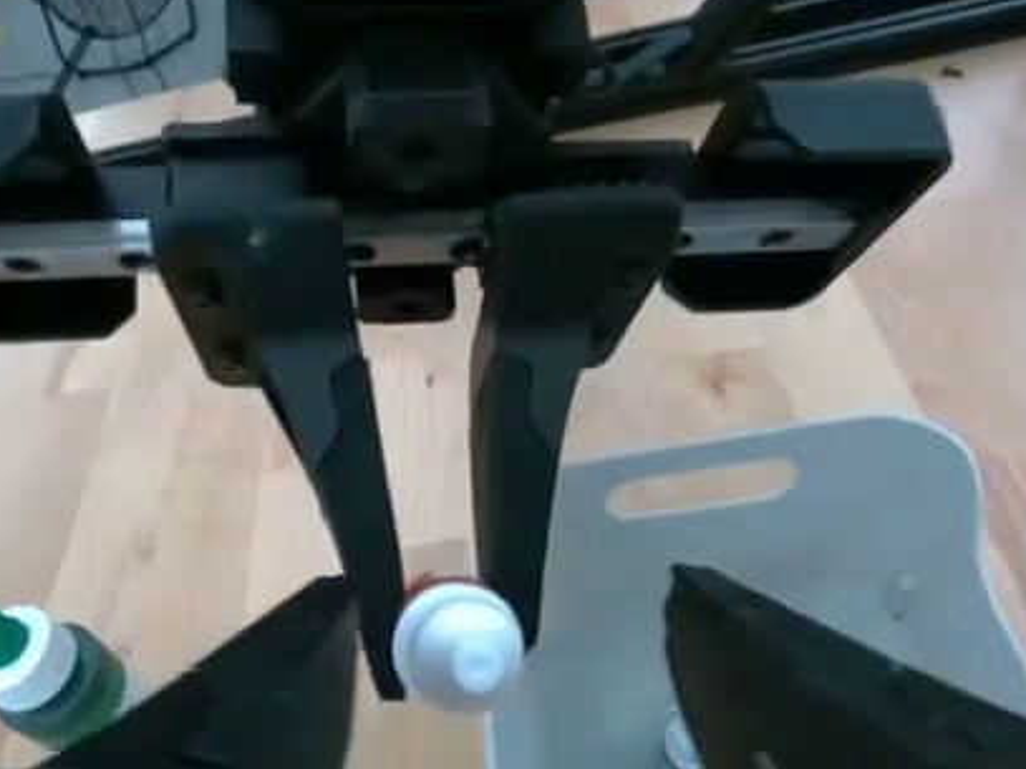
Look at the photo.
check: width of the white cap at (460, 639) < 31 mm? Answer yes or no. Yes.
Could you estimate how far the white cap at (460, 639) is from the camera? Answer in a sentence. Looking through the camera, the white cap at (460, 639) is about 10.8 cm away.
